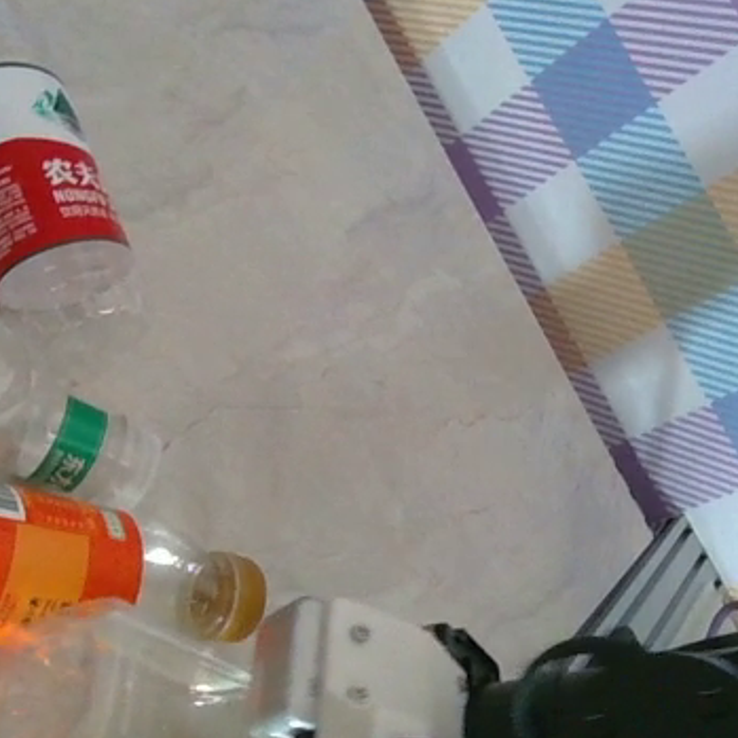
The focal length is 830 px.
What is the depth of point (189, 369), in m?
0.45
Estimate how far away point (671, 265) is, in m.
0.77
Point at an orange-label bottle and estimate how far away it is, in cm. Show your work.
Position in the image: (28, 555)
Edges: (20, 624), (45, 493)
Size in pixels = sqrt((45 - 20)^2 + (624 - 493)^2) = 133 px
Real size: about 4.7 cm
Depth = focal length * real size / size in pixels = 830 * 4.7 / 133 = 29.3 cm
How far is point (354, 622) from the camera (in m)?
0.26
